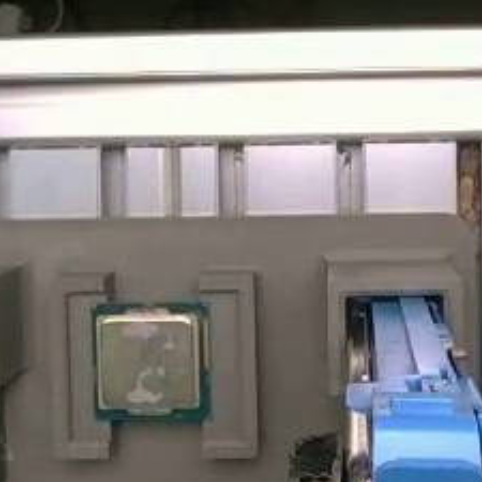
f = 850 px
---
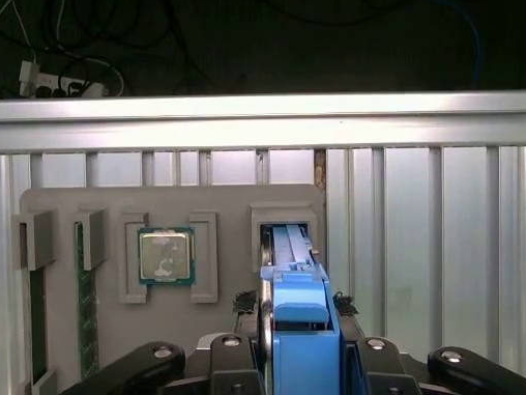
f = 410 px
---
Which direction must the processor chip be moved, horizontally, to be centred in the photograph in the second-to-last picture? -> Right.
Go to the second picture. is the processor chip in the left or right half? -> Left.
